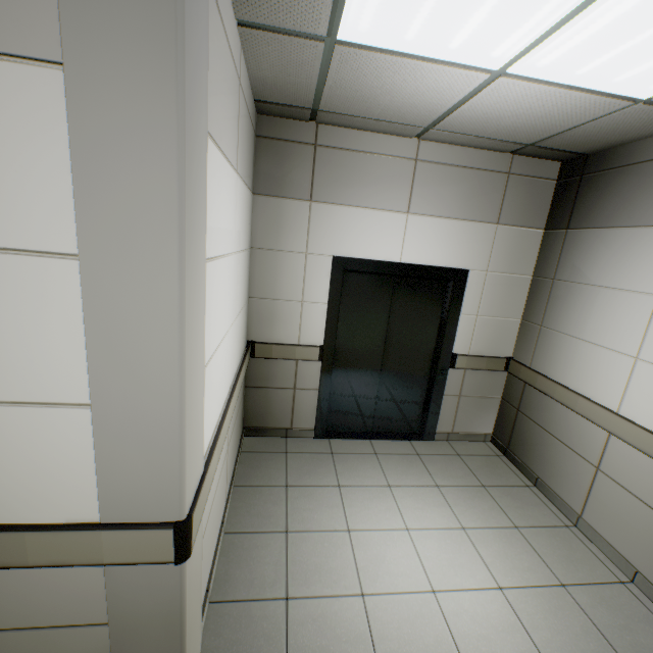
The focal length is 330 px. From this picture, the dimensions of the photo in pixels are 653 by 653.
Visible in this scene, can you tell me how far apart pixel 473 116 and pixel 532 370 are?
2.56m

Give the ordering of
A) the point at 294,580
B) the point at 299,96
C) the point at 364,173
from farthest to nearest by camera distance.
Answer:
the point at 364,173
the point at 299,96
the point at 294,580

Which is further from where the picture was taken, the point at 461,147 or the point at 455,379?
the point at 455,379

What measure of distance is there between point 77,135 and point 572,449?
13.2 ft

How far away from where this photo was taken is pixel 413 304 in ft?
12.2

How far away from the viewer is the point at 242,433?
363 centimetres

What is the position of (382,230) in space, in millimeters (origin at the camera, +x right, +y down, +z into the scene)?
(570, -989, 3350)

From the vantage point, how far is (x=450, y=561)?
2.47m

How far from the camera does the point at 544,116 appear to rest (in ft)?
7.89

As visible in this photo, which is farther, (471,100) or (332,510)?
(332,510)

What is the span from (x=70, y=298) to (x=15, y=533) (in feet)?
2.88

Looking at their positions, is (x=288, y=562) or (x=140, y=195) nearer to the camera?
(x=140, y=195)

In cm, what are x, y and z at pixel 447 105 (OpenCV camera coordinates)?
(88, -162, 239)

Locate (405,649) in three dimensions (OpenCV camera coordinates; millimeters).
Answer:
(459, 1876, 1896)

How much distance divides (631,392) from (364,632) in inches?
103

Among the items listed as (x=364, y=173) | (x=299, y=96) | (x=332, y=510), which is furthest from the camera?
(x=364, y=173)

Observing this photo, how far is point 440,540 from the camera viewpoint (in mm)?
2648

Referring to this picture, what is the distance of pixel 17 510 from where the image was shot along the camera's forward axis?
1.18 m

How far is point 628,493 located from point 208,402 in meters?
3.21

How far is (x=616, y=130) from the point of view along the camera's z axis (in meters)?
2.50

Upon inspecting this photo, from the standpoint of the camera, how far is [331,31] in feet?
5.62

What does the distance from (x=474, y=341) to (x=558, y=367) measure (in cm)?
84

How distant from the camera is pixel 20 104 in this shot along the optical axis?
2.89 feet
